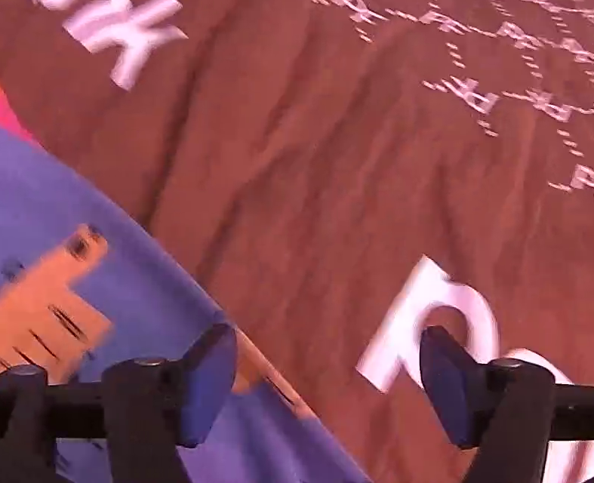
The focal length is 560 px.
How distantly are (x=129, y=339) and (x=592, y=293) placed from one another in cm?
21.6

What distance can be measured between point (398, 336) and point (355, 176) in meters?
0.084

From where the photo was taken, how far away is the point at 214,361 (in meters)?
0.116

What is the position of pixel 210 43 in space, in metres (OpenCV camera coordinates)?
(-0.050, -0.110, 0.301)

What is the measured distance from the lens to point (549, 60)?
388 millimetres

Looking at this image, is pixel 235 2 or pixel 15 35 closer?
pixel 15 35

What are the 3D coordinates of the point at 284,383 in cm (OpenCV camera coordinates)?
(-0.5, 5.2, 20.1)

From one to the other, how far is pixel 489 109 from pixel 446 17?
0.340ft

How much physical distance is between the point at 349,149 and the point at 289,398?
0.134 m

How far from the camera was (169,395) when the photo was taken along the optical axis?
0.307 feet

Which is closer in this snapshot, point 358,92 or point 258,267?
point 258,267

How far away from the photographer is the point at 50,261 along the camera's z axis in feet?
0.675

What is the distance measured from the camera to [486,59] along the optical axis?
363 millimetres

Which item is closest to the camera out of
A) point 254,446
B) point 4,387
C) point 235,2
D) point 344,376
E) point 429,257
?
point 4,387

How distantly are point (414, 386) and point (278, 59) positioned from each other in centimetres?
19.3

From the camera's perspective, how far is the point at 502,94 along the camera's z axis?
343 mm

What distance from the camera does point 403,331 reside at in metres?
0.224

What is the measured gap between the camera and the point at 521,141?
0.317 metres

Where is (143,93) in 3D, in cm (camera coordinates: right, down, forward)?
(-7.8, -7.3, 27.0)

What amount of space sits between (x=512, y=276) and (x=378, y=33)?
0.614ft

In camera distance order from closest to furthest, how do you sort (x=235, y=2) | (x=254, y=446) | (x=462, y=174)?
(x=254, y=446) < (x=462, y=174) < (x=235, y=2)

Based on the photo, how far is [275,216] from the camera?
0.244m

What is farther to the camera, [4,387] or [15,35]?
[15,35]
